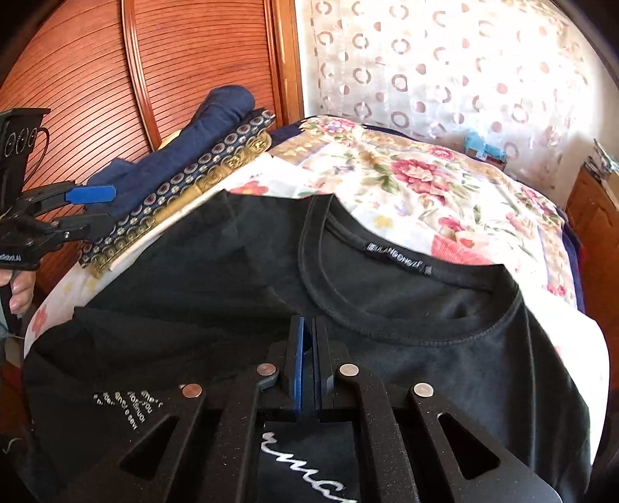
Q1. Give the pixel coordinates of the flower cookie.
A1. I can't spot any flower cookie.

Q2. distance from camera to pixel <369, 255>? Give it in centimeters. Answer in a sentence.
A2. From the viewpoint of this photo, pixel <369, 255> is 17.6 cm away.

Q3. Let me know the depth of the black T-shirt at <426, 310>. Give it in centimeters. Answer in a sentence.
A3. The distance between the lens and the black T-shirt at <426, 310> is 14.0 cm.

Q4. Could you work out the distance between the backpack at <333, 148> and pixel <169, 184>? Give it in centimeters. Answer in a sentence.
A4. I don't see any backpack in this image.

